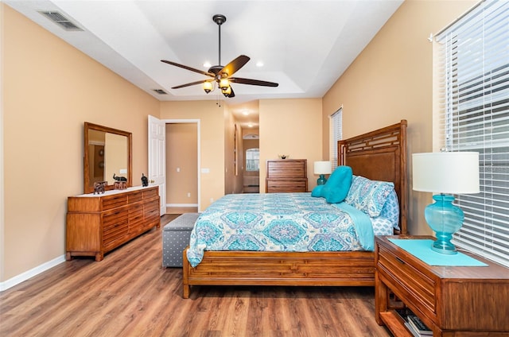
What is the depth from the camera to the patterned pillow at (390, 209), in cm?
221.5
